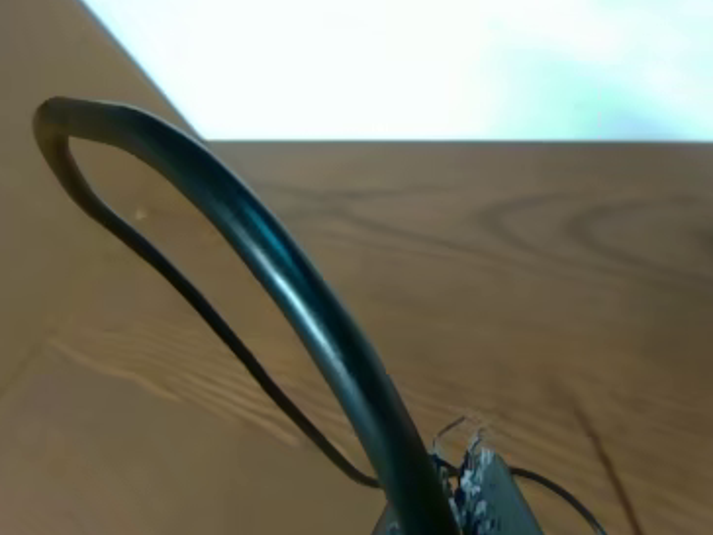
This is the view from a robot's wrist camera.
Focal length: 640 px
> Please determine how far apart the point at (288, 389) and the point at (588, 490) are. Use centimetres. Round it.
It's about 28 cm.
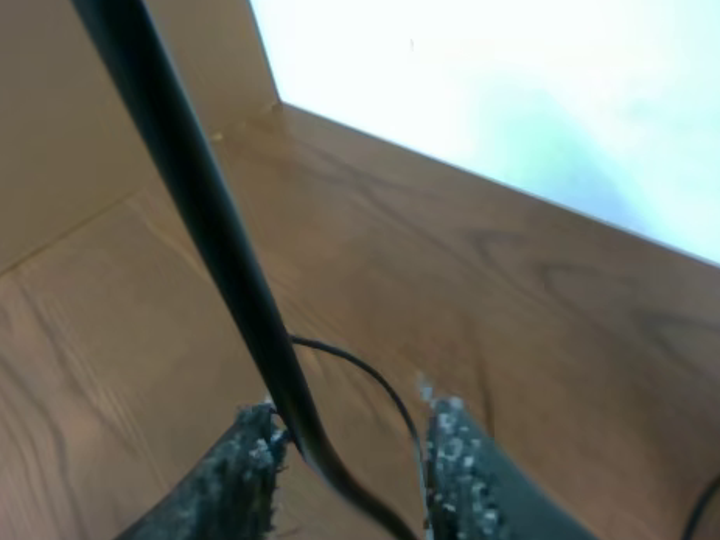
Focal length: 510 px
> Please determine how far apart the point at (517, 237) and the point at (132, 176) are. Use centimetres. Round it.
It's about 61 cm.
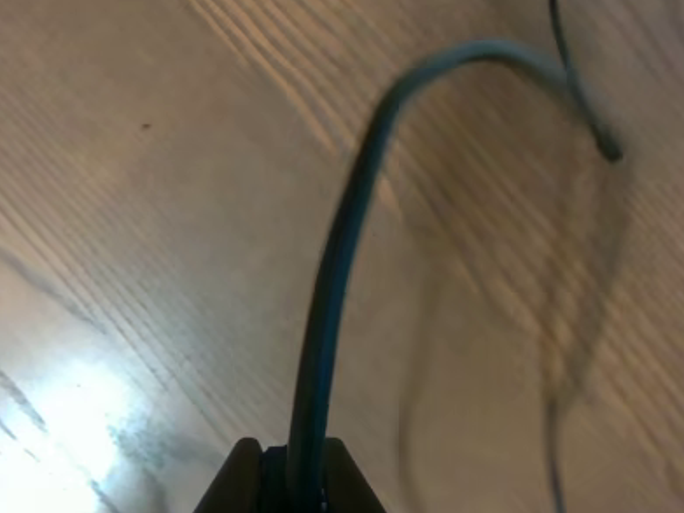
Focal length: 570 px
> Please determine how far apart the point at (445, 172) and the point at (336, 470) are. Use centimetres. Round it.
It's about 31 cm.
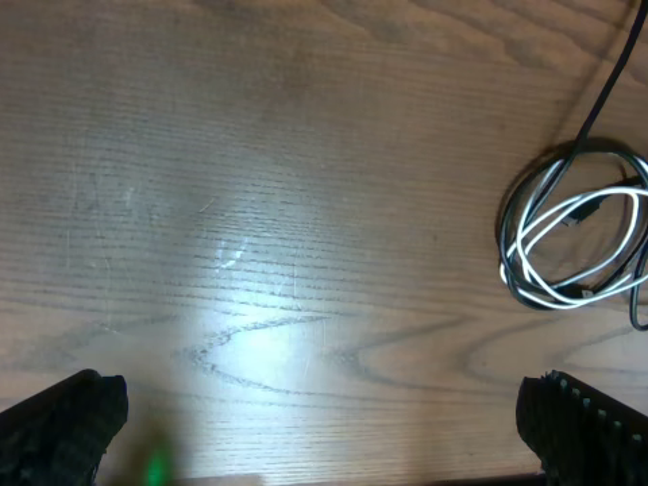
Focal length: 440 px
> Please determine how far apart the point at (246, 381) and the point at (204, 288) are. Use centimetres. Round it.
It's about 9 cm.
